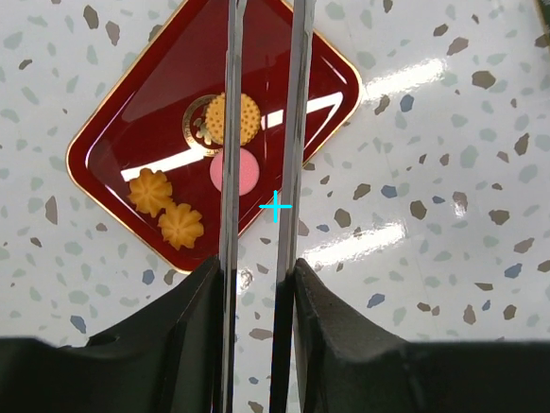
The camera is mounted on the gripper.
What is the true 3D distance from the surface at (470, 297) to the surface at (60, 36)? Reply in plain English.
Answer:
The 3D distance between the surface at (470, 297) and the surface at (60, 36) comes to 45.5 centimeters.
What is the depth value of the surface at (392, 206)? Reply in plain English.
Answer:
The z-distance from the camera to the surface at (392, 206) is 34.5 centimeters.
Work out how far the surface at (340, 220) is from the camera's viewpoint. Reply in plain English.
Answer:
From where the picture was taken, the surface at (340, 220) is about 34.9 centimeters away.
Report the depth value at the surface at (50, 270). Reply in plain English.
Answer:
Along the camera's viewing axis, the surface at (50, 270) is 36.3 centimeters out.
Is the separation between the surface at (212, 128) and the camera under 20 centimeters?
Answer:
No
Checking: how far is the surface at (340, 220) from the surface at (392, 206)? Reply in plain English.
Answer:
The segment joining the surface at (340, 220) and the surface at (392, 206) has a length of 5.0 centimeters.
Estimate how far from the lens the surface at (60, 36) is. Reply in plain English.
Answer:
Relative to the camera, the surface at (60, 36) sits at a depth of 32.8 centimeters.
